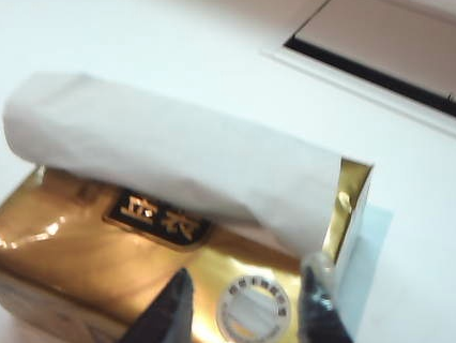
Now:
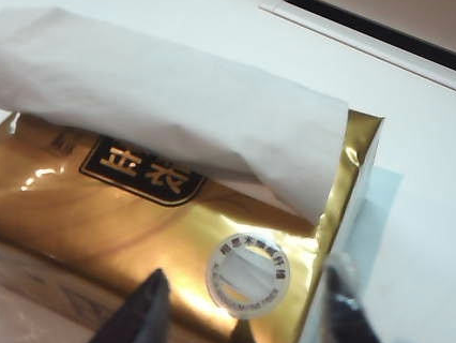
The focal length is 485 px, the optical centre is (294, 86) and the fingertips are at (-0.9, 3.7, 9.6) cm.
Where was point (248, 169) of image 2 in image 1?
[253, 218]
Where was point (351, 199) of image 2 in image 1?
[345, 241]
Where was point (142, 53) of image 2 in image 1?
[159, 114]
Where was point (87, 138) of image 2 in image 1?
[108, 189]
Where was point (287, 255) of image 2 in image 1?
[288, 294]
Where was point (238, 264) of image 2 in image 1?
[244, 303]
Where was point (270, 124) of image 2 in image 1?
[271, 177]
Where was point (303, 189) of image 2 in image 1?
[301, 235]
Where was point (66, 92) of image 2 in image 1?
[92, 150]
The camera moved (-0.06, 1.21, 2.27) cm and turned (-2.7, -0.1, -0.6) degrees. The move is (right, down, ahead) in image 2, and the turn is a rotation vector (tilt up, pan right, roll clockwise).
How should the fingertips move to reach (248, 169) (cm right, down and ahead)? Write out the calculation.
Match in image 1: (253, 218)
Lens distortion: small
Without the rotation = (253, 218) rotated by (2.7, 0.1, 0.6) degrees = (253, 193)
Shift in y = 193 - 169 = 24 px
Pixels from centre = 193 - 86 = 107 px
Depth = (focal length * move down - pixels from centre * move ahead) / shift = (485 * 1.21 - 107 * 2.27) / 24 = (586.85 - 242.89) / 24 = 343.96 / 24 = 14.3 cm
Right of the camera = (x - centre x) * depth / focal length = (248 - 294) * 14.3 / 485 = -1.4 cm
Down from the camera = (y - centre y) * depth / focal length = (169 - 86) * 14.3 / 485 = 2.4 cm
From the fingertips = (right, down, depth) - fingertips = (-1.4, 2.4, 14.3) - (-0.9, 3.7, 9.6) = (-0.5, -1.3, 4.7) cm
Between the fingers? no
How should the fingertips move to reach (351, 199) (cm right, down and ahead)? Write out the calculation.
Match in image 1: (345, 241)
Lens distortion: small, but the point shifts too little to triangulate reliably
Depth ≈ 16.6 cm
Right of the camera = (x - centre x) * depth / focal length = (351 - 294) * 16.6 / 485 = 2.0 cm
Down from the camera = (y - centre y) * depth / focal length = (199 - 86) * 16.6 / 485 = 3.9 cm
From the fingertips = (right, down, depth) - fingertips = (2.0, 3.9, 16.6) - (-0.9, 3.7, 9.6) = (2.9, 0.2, 7.0) cm
Between the fingers? no
